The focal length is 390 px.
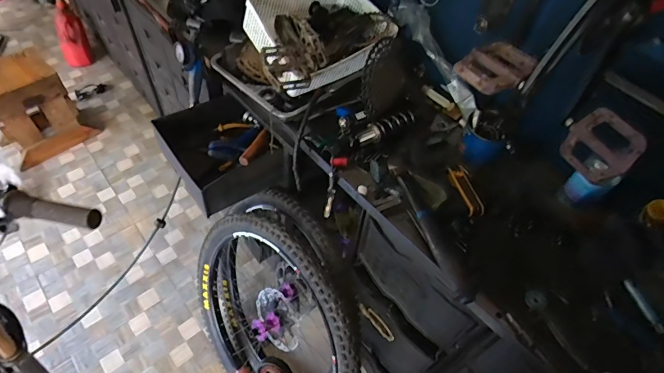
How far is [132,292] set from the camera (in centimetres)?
151.4

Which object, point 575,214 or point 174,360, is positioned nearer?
point 575,214

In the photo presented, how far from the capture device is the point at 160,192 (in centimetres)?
181.4

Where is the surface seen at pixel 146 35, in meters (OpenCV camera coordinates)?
(-0.752, -0.613, 1.568)

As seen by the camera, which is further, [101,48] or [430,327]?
[101,48]

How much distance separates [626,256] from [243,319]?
3.744 feet

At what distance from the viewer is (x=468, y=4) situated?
2.854ft

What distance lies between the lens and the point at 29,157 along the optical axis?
5.975 feet

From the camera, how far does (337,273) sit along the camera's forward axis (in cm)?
100.3

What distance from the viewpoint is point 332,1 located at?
3.524ft

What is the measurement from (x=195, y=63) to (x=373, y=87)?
53.8cm

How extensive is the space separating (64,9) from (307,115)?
2055mm

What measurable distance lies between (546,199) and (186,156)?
954mm

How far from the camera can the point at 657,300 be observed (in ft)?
2.457

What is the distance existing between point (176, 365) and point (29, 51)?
5.020ft

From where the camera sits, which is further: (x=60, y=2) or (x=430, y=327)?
(x=60, y=2)

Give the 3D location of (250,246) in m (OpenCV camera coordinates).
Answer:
(-0.303, 0.226, 1.447)

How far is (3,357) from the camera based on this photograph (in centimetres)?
80.9

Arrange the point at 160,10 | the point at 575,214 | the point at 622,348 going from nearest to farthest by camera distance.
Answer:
the point at 622,348 < the point at 575,214 < the point at 160,10

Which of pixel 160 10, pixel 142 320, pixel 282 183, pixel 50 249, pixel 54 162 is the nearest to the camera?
pixel 282 183

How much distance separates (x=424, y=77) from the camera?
1.066 metres

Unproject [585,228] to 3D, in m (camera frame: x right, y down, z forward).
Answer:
(0.535, 0.089, 0.820)

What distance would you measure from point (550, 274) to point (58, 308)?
165.2 cm
